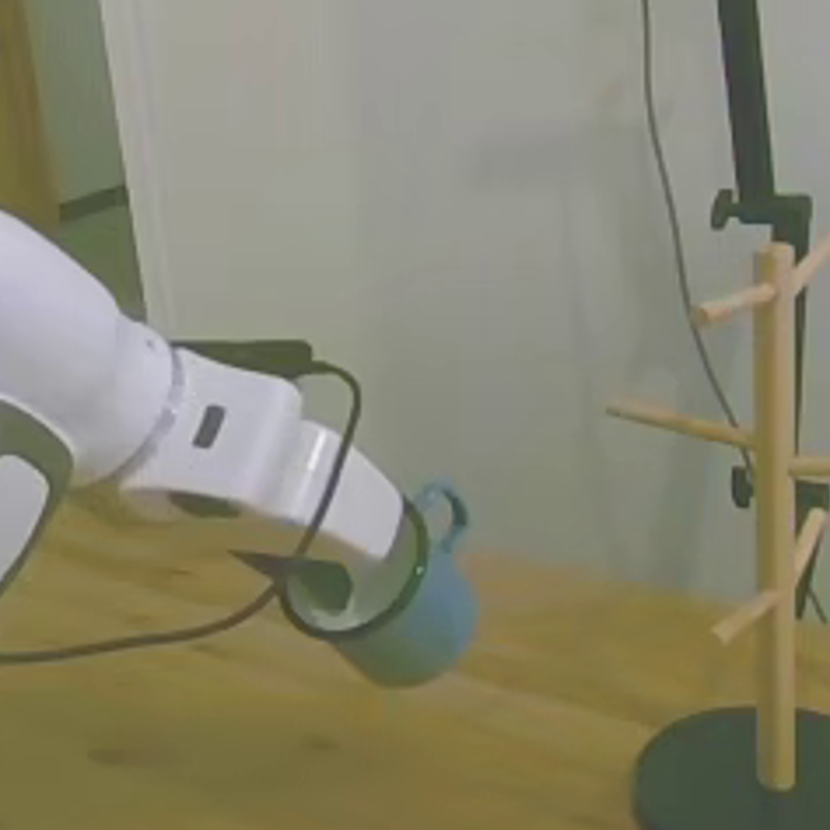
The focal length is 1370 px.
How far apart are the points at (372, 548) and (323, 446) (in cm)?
5.5
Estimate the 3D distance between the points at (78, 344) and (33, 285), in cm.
3.4
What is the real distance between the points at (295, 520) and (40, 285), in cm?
15.8
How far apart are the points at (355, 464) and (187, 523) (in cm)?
11.1
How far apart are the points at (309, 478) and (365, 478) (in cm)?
3.3
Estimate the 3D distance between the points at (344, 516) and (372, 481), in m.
0.025
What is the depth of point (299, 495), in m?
0.620
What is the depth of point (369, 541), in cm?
64.1
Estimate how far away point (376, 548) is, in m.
0.645
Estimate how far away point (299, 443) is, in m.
0.631
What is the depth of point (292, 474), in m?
0.624
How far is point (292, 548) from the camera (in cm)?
67.6
